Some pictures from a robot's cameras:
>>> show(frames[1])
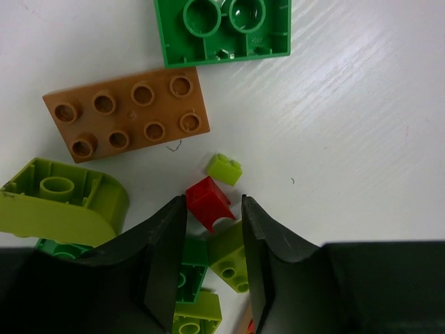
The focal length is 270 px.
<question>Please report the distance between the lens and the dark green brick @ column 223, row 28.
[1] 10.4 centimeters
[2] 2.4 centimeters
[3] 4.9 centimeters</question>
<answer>1</answer>
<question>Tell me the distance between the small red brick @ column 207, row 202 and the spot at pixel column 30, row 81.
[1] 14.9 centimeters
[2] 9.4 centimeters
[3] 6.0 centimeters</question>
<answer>2</answer>
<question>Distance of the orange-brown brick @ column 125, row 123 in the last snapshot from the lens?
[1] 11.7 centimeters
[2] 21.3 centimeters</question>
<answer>1</answer>
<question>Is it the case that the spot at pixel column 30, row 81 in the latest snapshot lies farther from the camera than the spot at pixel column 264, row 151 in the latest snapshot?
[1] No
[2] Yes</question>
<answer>1</answer>
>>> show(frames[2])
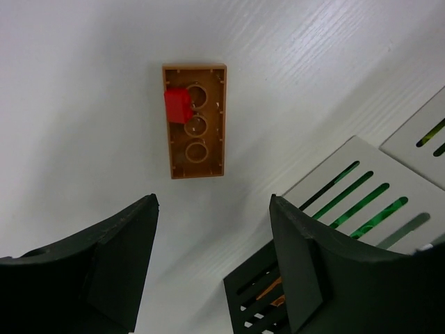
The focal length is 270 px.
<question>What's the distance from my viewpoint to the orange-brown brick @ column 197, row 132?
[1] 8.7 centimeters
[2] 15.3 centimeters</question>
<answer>2</answer>
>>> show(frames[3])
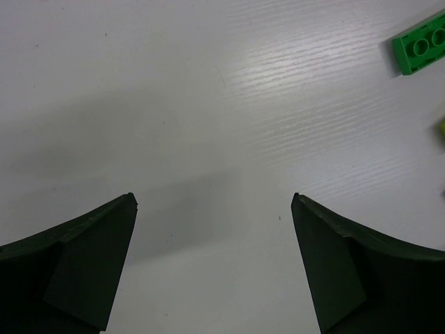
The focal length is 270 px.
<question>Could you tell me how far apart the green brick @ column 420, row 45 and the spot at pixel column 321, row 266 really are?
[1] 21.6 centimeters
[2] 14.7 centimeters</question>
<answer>1</answer>
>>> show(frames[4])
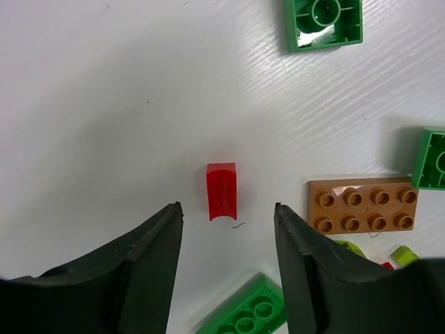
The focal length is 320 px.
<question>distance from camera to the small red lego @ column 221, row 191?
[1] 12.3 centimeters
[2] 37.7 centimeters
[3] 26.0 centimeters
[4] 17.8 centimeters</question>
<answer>4</answer>
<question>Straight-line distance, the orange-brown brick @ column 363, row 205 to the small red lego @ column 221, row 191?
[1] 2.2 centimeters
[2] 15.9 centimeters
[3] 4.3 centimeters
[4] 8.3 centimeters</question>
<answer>4</answer>
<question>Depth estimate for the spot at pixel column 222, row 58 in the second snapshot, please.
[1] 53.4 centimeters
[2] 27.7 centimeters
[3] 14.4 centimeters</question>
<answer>3</answer>
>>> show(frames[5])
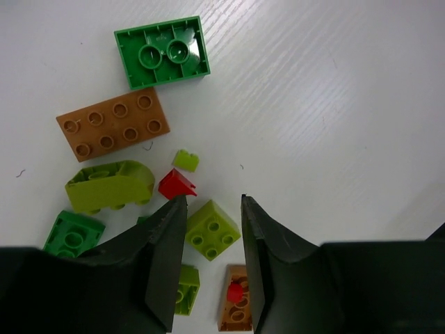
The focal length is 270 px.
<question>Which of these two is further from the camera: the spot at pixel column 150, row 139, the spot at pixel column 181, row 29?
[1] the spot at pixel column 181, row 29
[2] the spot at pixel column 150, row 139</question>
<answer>2</answer>
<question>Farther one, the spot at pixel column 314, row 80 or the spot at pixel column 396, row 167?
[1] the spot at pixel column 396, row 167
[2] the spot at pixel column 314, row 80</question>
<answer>1</answer>
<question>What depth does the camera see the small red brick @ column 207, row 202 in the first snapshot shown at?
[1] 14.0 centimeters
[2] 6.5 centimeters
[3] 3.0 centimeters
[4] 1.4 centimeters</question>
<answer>1</answer>
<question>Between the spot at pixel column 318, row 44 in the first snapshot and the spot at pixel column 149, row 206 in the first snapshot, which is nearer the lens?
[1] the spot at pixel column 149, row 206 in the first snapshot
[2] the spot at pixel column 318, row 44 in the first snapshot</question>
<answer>2</answer>
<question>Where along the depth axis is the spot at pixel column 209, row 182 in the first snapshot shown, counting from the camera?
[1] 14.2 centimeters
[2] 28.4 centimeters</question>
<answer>1</answer>
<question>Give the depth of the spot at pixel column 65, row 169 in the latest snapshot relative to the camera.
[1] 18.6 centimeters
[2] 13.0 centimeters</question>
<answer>1</answer>
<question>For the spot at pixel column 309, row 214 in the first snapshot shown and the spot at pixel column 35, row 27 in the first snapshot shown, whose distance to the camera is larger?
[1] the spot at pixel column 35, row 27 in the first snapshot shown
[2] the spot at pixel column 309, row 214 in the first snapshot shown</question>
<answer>2</answer>
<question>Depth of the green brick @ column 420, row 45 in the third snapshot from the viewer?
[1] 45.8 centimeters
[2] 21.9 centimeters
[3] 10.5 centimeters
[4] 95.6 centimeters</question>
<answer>2</answer>
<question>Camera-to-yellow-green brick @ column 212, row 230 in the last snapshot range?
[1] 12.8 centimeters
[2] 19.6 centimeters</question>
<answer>2</answer>
